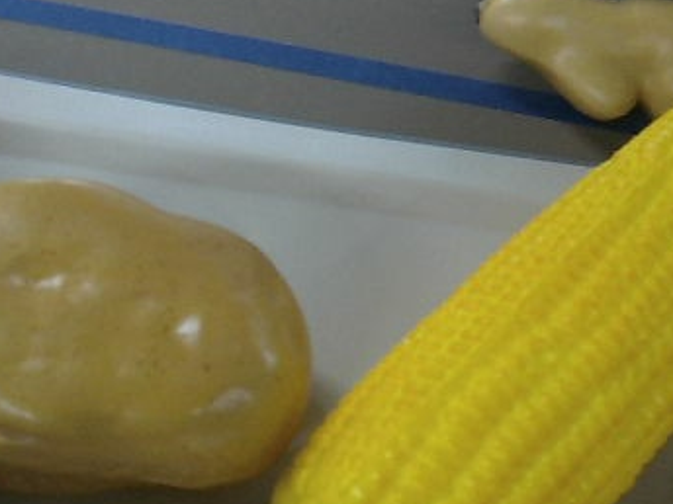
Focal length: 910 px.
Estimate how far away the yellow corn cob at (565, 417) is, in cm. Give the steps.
Physical span ≈ 4.8 cm
Edge pixels: (439, 309), (635, 477)
Span in pixels = √((635 - 439)² + (477 - 309)²) = 258 px
Distance from the camera = focal length × physical span / span in pixels = 910 × 4.8 / 258 = 16.9 cm
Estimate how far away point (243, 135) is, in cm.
24.6
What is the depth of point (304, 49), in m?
0.266
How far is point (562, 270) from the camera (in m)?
0.180
